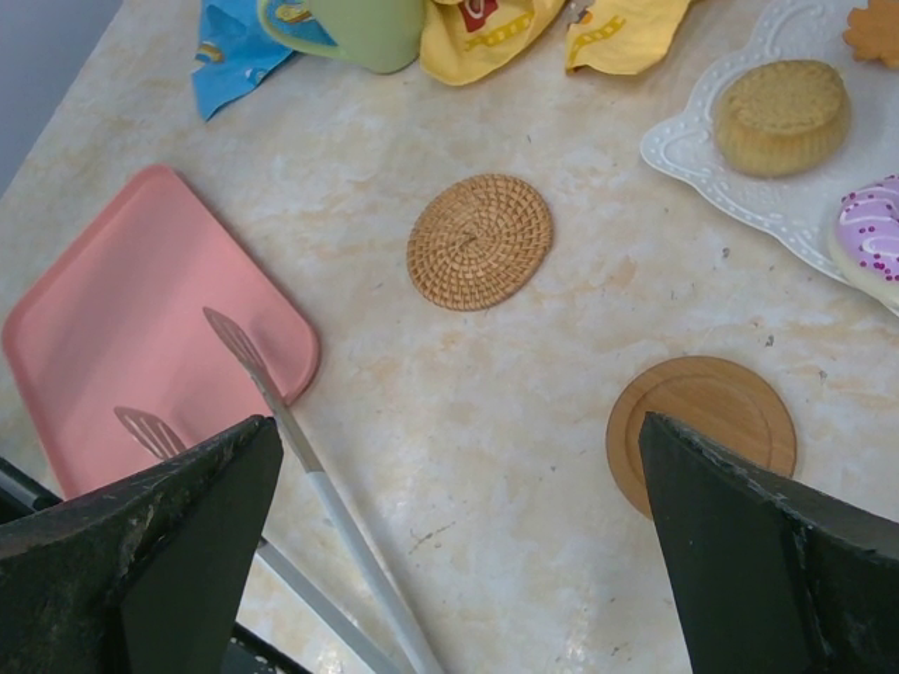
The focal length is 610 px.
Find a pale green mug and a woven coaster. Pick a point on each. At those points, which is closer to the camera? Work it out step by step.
Pale green mug: at (372, 27), depth ≈ 47.0 cm
Woven coaster: at (481, 239), depth ≈ 39.7 cm
Depths: 39.7 < 47.0
Closer: woven coaster
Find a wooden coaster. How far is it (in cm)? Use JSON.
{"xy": [700, 389], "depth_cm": 31.2}
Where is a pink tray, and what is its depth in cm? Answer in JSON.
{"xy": [113, 344], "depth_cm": 49.5}
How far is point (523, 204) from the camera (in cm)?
39.4
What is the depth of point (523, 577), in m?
0.32
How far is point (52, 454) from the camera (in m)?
0.47
